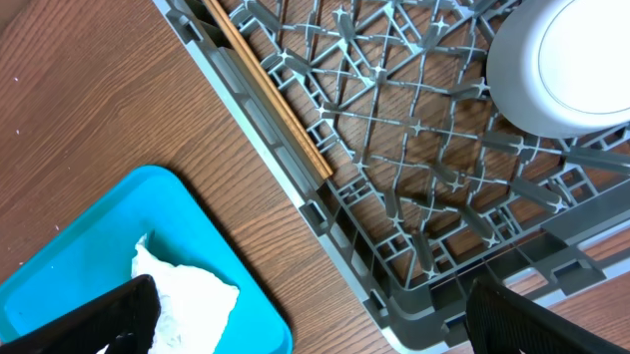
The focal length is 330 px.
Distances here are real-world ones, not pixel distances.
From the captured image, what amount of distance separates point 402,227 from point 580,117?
185 mm

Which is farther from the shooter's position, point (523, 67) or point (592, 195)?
point (592, 195)

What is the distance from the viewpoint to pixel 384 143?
34.2cm

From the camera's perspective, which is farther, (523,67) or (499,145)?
(499,145)

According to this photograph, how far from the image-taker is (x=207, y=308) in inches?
16.51

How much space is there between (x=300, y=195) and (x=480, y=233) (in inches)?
7.10

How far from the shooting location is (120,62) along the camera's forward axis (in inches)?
15.00

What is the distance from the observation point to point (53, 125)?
1.365 feet

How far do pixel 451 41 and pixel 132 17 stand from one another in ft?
1.16

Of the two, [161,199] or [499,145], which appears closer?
[499,145]

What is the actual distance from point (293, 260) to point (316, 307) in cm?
6.6

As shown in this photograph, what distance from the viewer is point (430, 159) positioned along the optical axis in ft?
1.10

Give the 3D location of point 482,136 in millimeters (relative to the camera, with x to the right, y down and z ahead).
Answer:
(166, -41, 321)

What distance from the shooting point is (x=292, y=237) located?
1.256ft

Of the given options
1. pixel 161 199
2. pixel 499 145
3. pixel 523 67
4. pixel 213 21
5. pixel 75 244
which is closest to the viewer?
pixel 523 67

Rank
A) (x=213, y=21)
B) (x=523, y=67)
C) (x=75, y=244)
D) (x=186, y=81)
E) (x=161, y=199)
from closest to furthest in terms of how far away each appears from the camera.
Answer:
(x=523, y=67) → (x=213, y=21) → (x=186, y=81) → (x=161, y=199) → (x=75, y=244)

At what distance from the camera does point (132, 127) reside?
0.40 metres

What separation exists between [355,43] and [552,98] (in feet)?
0.59

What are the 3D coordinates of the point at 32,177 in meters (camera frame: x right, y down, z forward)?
(-0.390, 0.001, 0.438)

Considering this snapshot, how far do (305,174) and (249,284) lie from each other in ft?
0.61

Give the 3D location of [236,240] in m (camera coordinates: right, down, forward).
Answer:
(-0.097, 0.079, 0.398)

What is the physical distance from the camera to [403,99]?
0.33 metres

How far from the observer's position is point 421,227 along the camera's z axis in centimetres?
34.7
